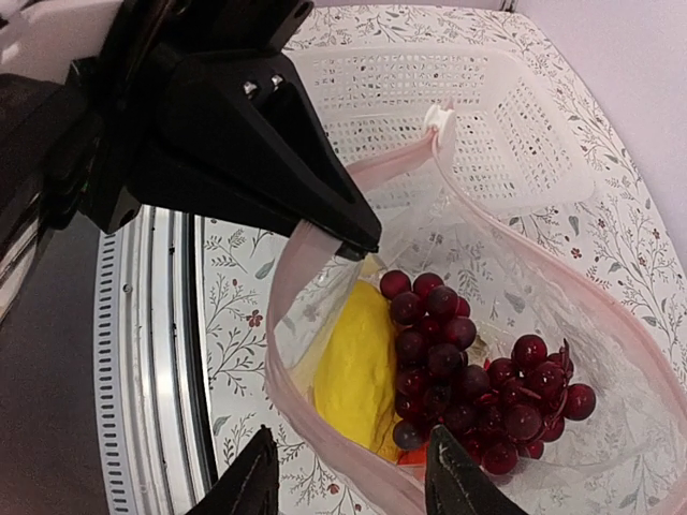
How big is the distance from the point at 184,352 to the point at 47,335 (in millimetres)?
212

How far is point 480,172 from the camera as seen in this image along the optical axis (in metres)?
0.47

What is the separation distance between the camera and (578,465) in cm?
31.3

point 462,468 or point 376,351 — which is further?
point 376,351

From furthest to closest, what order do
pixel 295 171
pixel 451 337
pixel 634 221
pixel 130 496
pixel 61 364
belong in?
pixel 634 221 > pixel 61 364 > pixel 130 496 > pixel 451 337 > pixel 295 171

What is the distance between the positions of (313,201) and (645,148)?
0.67 meters

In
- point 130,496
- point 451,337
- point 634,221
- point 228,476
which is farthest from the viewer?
point 634,221

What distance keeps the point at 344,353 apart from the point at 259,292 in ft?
0.71

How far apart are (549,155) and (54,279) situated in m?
0.68

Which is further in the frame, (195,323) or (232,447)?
(195,323)

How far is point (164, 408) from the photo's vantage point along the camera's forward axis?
0.34 metres

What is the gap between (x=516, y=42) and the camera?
0.62 metres

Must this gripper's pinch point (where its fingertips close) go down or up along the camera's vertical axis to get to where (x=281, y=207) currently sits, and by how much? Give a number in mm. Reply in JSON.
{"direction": "up", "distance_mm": 66}

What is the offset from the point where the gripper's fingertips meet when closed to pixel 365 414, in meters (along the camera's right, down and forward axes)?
(0.011, 0.039, 0.103)

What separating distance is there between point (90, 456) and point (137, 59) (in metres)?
0.44

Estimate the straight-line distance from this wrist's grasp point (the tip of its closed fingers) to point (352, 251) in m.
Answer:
0.06

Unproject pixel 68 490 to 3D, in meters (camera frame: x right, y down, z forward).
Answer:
(-0.329, 0.281, 0.285)

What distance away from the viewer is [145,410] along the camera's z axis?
0.34 metres

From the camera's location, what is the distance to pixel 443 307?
0.674 feet

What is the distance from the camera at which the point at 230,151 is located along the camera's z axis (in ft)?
0.30

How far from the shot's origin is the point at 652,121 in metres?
0.44

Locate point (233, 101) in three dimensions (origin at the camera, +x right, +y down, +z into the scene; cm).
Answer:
(-2.8, -3.9, 8.4)

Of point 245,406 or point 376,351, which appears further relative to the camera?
point 245,406

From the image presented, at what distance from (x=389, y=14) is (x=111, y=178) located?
73.8cm

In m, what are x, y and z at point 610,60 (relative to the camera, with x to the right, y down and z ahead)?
(0.497, -0.364, 0.492)

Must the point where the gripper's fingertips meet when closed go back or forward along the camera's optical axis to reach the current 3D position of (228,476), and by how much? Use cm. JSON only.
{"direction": "back", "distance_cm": 2.6}

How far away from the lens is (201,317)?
15.26 inches
